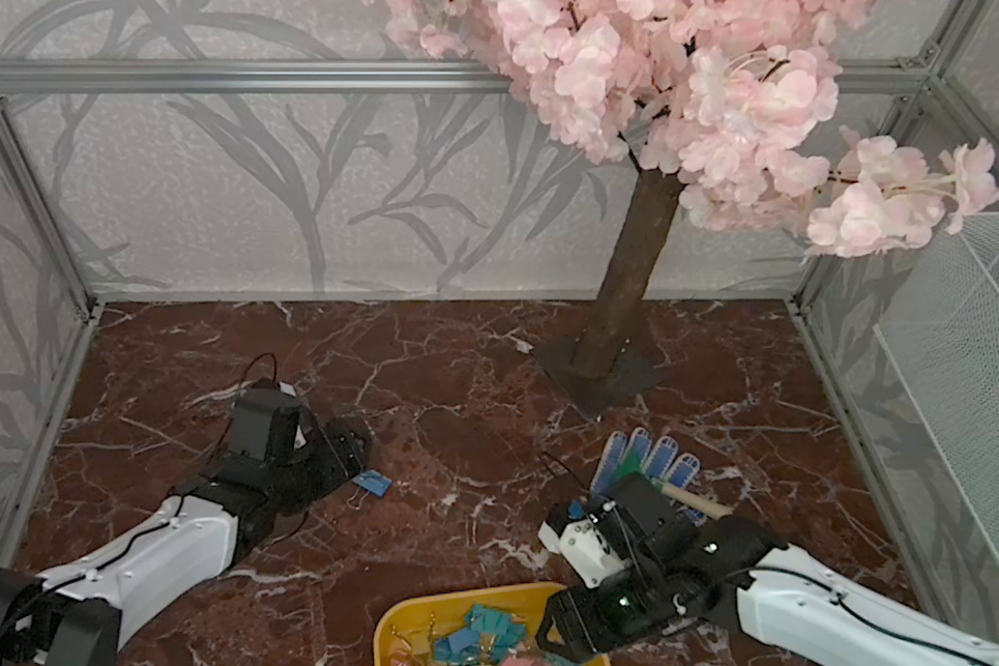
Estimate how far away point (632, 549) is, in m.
0.667
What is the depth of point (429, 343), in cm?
117.5
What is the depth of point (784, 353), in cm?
117.0
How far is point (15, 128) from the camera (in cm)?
101.7
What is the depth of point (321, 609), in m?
0.905
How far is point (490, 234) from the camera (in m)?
1.192
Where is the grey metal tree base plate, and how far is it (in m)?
(596, 360), 1.097 m
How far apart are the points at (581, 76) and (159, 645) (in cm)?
74.9
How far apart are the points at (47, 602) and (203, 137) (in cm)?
73.6
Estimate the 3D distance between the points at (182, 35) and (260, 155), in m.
0.189
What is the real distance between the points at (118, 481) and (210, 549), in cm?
48.6
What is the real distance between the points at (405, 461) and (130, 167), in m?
0.569
